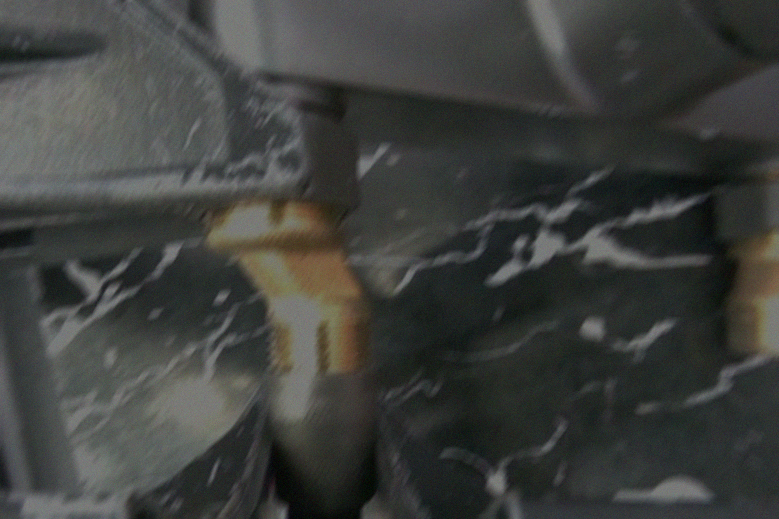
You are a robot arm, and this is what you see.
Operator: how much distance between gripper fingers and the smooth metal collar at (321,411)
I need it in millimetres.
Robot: 50 millimetres
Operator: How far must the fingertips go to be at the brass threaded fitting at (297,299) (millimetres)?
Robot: 57 millimetres
